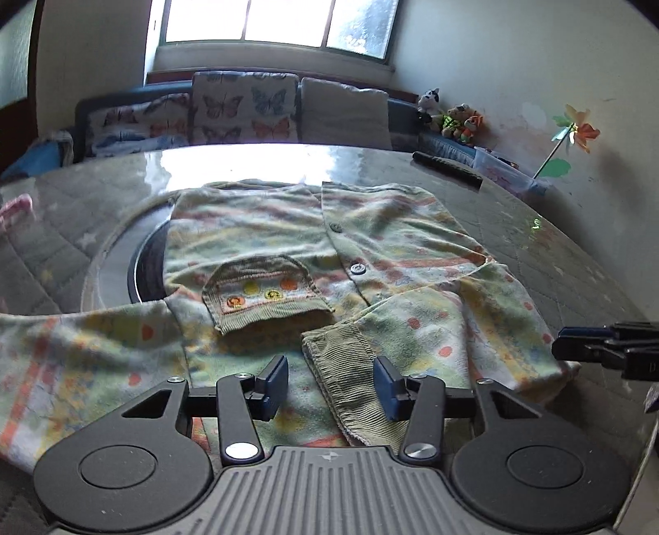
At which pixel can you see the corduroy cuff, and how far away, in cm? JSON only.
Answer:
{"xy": [341, 362], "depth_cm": 16.6}

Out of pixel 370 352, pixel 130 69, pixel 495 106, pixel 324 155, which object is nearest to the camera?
pixel 370 352

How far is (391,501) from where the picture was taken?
45 mm

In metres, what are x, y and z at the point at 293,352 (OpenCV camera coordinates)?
(-0.023, 0.038, 0.182)

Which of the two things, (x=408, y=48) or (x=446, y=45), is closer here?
(x=446, y=45)

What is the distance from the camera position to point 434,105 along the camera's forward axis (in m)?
1.89

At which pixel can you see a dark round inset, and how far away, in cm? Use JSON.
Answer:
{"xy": [144, 263], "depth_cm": 22.3}

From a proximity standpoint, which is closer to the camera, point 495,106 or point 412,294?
point 412,294

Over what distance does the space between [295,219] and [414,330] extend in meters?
0.18

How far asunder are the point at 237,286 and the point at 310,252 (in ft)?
0.26

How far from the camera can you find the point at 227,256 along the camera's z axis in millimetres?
244

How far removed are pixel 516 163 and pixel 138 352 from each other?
6.532 ft

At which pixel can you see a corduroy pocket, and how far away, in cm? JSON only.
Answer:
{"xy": [263, 292], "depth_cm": 21.9}

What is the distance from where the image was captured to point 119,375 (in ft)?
0.46

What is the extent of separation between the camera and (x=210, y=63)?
1710 millimetres

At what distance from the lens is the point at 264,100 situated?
1.42 meters

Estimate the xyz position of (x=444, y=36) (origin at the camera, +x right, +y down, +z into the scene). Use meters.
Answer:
(0.878, -1.982, 1.664)

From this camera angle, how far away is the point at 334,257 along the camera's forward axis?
26.3 cm

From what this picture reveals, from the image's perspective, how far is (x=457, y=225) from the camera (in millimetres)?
347

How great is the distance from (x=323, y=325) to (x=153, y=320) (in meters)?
0.11
